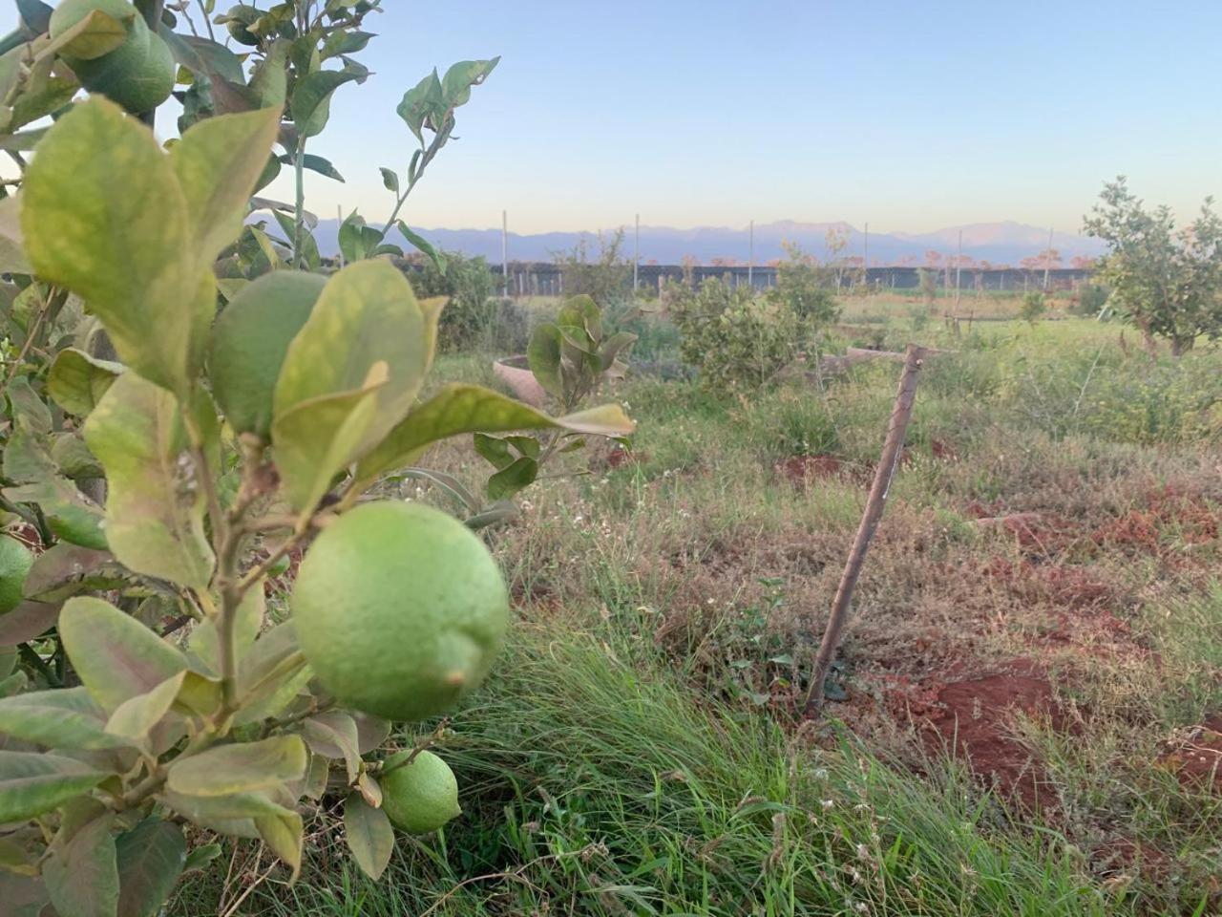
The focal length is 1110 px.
The estimated width of the green leaf at <117, 237> is 0.046 meters.
The estimated width of the green lemon at <400, 610> is 0.061 meters.
The camera is separated from the green leaf at <117, 237> by 0.316 meters.
The estimated length of the green leaf at <117, 237> is 0.085 meters.
